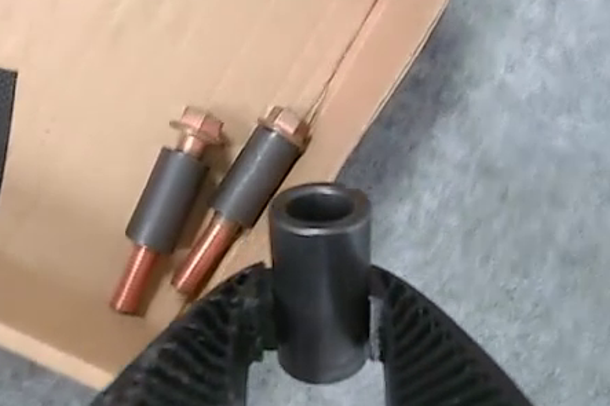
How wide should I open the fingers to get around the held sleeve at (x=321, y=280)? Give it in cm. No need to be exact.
2cm

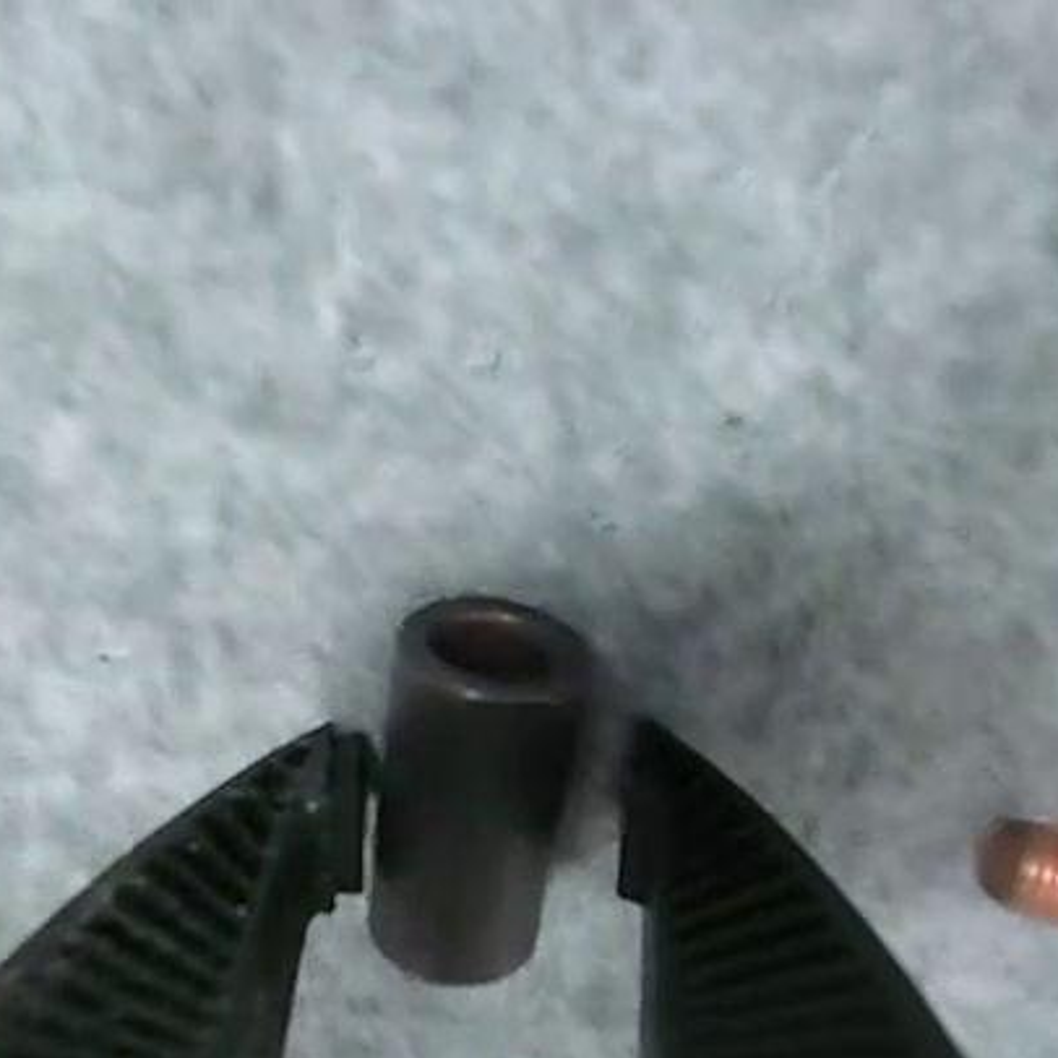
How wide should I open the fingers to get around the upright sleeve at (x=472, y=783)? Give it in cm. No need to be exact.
2cm

